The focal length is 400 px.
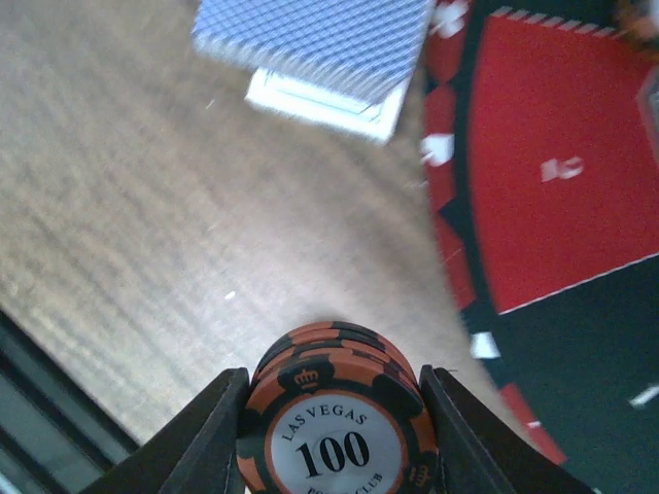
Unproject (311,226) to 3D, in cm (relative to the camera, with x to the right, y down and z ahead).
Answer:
(-0.8, -1.0, 19.4)

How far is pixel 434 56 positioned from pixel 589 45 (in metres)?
0.069

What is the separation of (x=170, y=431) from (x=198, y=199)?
15.1cm

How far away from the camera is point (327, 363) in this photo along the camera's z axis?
0.075m

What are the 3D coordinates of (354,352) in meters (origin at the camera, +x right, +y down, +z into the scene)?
(0.005, 0.021, 0.080)

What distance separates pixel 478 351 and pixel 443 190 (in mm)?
77

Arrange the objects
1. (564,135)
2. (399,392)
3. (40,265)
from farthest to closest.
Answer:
(40,265) > (564,135) > (399,392)

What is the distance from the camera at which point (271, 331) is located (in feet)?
0.648

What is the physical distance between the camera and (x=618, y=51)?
177 millimetres

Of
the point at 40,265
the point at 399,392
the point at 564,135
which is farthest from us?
the point at 40,265

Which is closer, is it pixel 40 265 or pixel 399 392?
pixel 399 392

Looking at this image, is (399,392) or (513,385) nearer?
(399,392)

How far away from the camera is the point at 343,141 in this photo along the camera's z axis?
0.191 metres

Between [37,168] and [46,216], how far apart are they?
2.5cm

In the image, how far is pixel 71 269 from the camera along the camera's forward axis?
8.05 inches

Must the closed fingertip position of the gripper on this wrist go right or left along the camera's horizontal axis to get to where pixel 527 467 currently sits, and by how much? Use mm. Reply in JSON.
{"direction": "right", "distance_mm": 25}

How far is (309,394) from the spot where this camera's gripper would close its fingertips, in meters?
0.022

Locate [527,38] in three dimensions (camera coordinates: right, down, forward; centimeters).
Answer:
(9.1, -9.5, 18.0)

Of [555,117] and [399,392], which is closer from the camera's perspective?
[399,392]

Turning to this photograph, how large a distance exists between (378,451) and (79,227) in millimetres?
193

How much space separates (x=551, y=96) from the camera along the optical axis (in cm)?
18.0

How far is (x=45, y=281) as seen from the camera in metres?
0.206

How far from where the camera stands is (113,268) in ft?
0.665

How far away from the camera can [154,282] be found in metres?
0.201

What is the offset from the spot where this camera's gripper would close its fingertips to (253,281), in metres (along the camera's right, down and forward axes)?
(-0.038, -0.017, 0.102)

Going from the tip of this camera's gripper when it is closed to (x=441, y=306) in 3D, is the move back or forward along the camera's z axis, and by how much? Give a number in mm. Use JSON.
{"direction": "forward", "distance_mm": 95}
